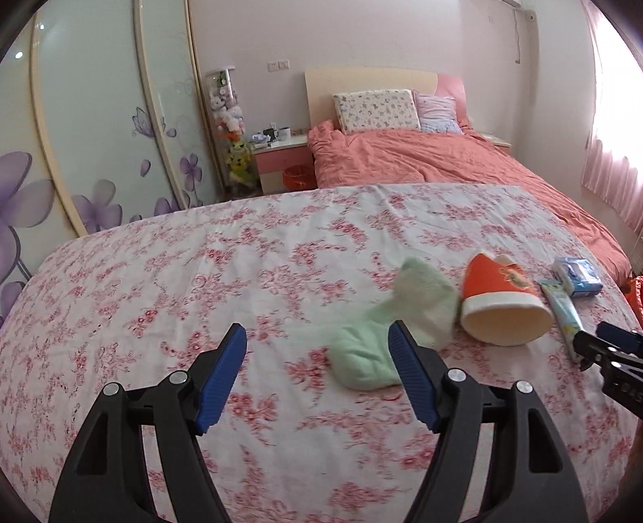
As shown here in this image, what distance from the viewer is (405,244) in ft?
0.882

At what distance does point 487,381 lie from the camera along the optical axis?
14.1cm

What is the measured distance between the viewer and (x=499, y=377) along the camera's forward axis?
14.1cm

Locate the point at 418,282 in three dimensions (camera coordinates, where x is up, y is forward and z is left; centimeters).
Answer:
(-1.7, 18.9, -7.7)

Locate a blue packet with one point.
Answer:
[576, 273]

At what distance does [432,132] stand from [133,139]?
2.049 meters

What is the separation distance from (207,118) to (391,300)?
226.2 centimetres

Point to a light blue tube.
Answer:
(562, 308)

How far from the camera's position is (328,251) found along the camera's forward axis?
0.271 meters

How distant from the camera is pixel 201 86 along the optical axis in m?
1.577

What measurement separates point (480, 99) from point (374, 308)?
2864 millimetres

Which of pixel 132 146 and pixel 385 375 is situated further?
pixel 132 146

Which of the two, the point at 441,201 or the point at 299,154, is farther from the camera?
the point at 299,154

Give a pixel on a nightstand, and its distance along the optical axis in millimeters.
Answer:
[282,159], 1780 millimeters

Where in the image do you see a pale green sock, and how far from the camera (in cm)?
(367, 353), 16.4 cm

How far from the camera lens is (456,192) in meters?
0.363

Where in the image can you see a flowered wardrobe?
[94,118]

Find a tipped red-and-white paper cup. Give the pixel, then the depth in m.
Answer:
[503, 298], 0.148 m

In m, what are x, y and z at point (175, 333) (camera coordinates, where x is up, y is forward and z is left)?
(-0.066, 0.198, 0.134)

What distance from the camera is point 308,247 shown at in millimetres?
280

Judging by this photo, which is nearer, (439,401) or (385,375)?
(439,401)

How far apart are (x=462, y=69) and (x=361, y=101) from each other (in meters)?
1.240

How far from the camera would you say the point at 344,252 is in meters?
0.268
